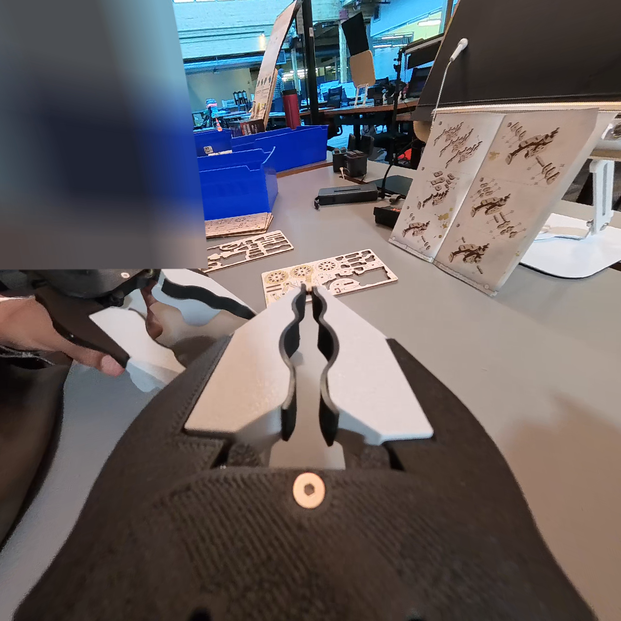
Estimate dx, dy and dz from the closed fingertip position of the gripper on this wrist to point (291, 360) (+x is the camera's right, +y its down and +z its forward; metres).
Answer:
(-0.018, 0.062, 0.093)

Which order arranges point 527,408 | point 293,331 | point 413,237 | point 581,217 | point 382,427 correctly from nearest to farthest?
point 382,427
point 293,331
point 527,408
point 413,237
point 581,217

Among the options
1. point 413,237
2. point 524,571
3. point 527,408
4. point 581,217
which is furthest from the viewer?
point 581,217

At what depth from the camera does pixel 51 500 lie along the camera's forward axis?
0.577ft

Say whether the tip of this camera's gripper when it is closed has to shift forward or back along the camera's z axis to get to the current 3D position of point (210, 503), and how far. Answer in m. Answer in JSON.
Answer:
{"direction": "back", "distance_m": 0.105}

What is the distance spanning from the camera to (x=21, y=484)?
0.18 metres

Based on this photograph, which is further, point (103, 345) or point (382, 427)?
point (103, 345)

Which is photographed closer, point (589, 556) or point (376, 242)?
point (589, 556)

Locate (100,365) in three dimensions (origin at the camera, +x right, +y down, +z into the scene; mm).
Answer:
(-156, 41, 194)

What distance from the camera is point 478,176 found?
29.0cm

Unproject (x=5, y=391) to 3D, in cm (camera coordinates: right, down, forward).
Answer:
(-27.3, 7.2, 23.3)

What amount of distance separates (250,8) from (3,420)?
23.879 ft

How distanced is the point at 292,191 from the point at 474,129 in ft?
1.60

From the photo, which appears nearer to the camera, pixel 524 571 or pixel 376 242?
pixel 524 571

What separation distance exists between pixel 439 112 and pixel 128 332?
0.42 m

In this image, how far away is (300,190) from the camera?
70.0 cm

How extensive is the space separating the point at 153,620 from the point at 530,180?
349 millimetres

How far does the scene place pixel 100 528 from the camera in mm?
48

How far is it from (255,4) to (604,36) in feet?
23.38

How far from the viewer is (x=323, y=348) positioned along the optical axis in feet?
0.37

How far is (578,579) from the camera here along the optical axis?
122 mm

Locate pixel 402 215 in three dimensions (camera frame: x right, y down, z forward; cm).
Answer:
(13.6, -14.1, 38.5)

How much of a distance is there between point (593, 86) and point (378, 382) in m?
0.34

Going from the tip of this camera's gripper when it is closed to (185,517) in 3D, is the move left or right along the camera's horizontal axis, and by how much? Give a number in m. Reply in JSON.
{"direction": "left", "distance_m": 0.022}

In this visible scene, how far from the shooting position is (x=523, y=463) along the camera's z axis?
161mm

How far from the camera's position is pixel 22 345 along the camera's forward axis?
0.709 feet

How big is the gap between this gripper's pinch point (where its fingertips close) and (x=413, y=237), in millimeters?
275
